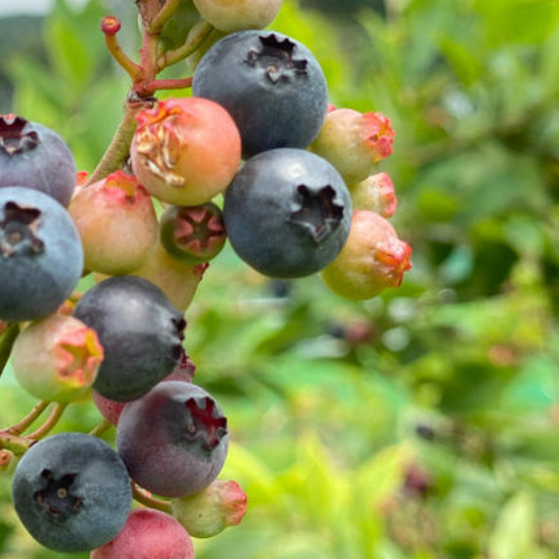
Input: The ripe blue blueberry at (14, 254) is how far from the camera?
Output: 17.1 cm.
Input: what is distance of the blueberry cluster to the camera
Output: 18.3 cm.
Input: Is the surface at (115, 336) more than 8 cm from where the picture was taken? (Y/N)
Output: Y.
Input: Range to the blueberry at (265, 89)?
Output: 18.5 cm.
